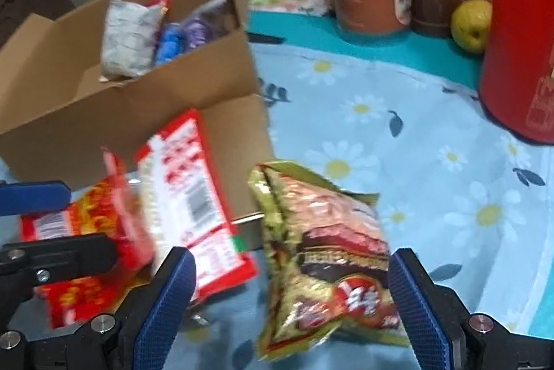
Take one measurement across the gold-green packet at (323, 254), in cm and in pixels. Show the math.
Physical size ≈ 5.8 cm
Opposite edges: (267, 261), (388, 247)
Size in the image = √((388 − 267)² + (261 − 247)²) = 122 px
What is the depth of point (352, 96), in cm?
28.2
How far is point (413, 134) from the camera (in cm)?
24.3
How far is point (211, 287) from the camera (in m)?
0.15
